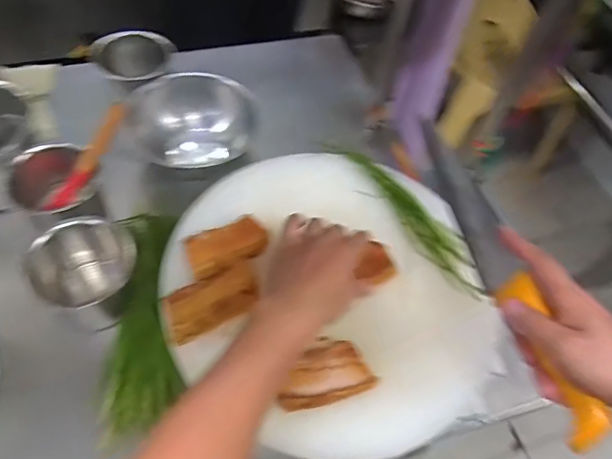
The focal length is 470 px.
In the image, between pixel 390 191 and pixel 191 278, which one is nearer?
pixel 191 278

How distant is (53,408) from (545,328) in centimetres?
59.3

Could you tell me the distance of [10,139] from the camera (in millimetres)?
656

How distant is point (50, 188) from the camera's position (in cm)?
60.1

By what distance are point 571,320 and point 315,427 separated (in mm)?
265

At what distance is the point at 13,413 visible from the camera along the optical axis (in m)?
0.579

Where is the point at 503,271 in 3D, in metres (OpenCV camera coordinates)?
(0.174, 0.037, 0.423)

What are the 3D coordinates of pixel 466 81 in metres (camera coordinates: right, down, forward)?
(0.572, -0.531, 1.707)

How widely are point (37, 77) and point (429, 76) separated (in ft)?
2.210

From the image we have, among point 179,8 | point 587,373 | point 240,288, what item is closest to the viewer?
point 587,373

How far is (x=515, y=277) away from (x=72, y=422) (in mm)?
574

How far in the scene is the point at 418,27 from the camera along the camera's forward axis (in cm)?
67.3

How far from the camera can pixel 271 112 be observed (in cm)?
103.3

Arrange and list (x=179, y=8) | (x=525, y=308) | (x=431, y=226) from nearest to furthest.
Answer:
(x=525, y=308), (x=431, y=226), (x=179, y=8)

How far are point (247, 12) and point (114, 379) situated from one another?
33.80 inches

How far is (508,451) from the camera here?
1325 millimetres

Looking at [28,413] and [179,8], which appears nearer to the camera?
[28,413]

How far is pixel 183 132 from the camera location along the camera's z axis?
71.0cm

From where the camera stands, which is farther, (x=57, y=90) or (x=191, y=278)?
(x=57, y=90)

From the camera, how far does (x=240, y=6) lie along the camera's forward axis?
1.056 metres

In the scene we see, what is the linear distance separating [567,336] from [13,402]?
624mm

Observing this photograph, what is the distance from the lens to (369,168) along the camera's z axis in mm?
613

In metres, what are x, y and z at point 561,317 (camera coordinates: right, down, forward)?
(0.203, 0.070, 0.382)
